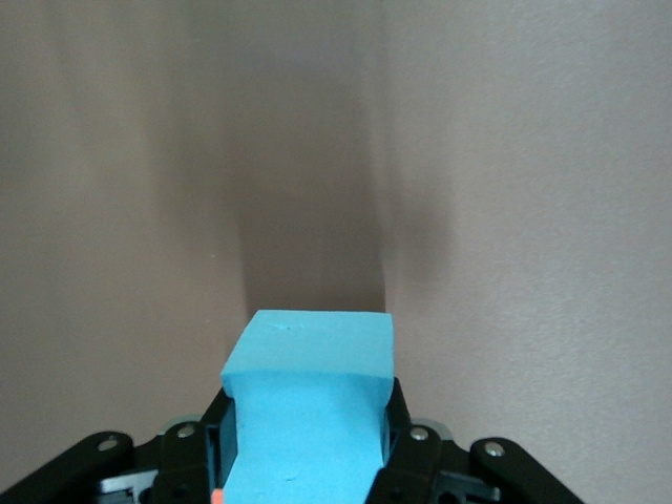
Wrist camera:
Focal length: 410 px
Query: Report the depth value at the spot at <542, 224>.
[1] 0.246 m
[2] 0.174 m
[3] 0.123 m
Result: 2
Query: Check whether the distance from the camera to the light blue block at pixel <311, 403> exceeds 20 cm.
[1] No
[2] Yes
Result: 1
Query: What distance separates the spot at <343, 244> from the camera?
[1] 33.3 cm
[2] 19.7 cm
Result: 2
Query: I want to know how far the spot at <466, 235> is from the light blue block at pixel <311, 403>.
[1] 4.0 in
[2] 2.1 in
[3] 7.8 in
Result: 1
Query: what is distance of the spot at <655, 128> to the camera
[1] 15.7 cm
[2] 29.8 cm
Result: 1
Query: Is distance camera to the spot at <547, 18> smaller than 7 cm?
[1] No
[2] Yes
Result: 1
